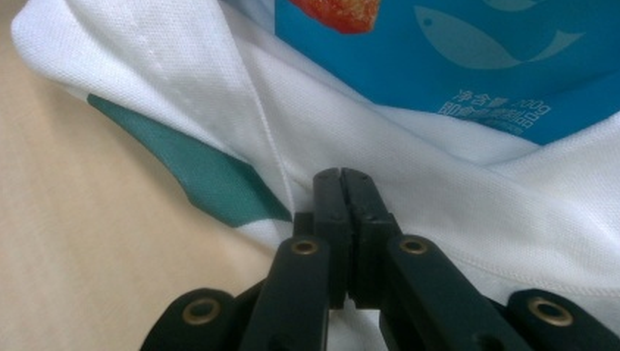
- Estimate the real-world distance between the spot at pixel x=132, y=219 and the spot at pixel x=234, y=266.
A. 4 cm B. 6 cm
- A.
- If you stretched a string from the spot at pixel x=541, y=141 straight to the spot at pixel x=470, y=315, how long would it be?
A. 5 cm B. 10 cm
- B.
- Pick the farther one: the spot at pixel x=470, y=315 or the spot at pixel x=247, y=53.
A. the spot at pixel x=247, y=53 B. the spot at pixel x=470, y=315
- A.
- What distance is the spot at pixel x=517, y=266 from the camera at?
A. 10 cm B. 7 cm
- A.
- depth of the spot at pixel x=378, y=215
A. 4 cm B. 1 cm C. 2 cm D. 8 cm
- D.
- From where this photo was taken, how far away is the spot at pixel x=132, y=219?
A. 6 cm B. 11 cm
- B.
